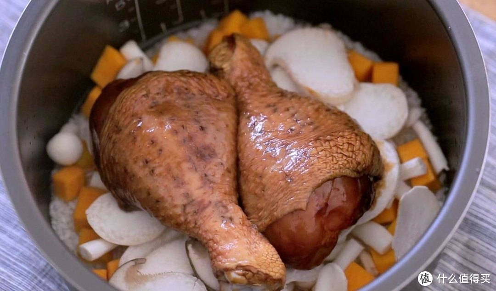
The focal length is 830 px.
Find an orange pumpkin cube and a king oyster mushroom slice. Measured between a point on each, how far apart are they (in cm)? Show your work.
Orange pumpkin cube: at (84, 205), depth ≈ 47.4 cm
King oyster mushroom slice: at (314, 63), depth ≈ 49.6 cm
Difference across the image ≈ 15.7 cm
Depth difference = 49.6 - 47.4 = 2.2 cm
Straight-line distance = sqrt(difference across the image^2 + depth difference^2) = sqrt(15.7^2 + 2.2^2) = 15.9 cm
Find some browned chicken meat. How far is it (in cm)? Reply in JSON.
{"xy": [295, 160], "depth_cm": 41.4}
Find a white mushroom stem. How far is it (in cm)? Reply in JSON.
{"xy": [431, 147], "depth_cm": 48.3}
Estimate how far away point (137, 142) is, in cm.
42.2
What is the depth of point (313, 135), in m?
0.42
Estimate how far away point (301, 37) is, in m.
0.51
